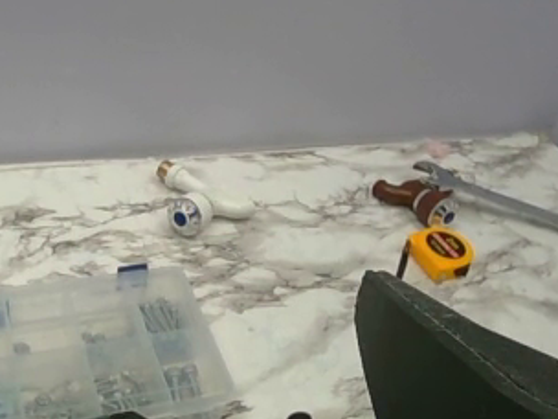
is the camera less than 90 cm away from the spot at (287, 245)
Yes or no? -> yes
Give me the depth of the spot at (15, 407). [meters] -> In this image, the depth of the spot at (15, 407) is roughly 0.477 m.
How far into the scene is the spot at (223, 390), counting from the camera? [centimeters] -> The camera is separated from the spot at (223, 390) by 52.1 cm.
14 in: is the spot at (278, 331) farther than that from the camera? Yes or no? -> yes
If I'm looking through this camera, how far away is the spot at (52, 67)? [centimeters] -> The distance between the lens and the spot at (52, 67) is 67.5 cm.
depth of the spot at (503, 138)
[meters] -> The spot at (503, 138) sits 0.989 m from the camera.
